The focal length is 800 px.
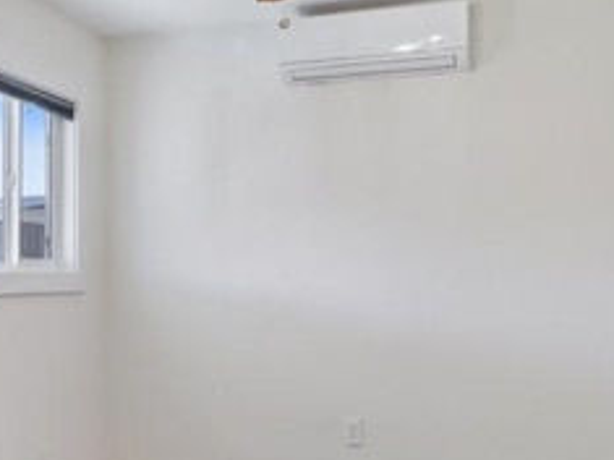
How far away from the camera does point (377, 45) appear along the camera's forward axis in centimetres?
369

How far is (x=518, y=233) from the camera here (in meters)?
3.69

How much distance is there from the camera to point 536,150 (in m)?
3.69

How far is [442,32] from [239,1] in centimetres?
91

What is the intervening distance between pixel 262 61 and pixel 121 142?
0.85 m

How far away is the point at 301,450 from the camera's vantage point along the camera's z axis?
385 cm

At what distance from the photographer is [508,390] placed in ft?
12.0

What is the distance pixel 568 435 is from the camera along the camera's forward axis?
361 centimetres

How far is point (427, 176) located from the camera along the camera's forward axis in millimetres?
3787

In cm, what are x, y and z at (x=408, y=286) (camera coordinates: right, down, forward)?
(45, 26, 378)

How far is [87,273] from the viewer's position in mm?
3923

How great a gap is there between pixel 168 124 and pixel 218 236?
640mm

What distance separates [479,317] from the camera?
370 centimetres

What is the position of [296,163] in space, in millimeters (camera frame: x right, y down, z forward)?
(-66, -319, 3930)

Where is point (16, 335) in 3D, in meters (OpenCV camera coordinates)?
(-1.25, 0.45, 3.29)

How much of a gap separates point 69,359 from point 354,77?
6.23 ft

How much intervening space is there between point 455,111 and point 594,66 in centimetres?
59

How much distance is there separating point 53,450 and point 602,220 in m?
2.64
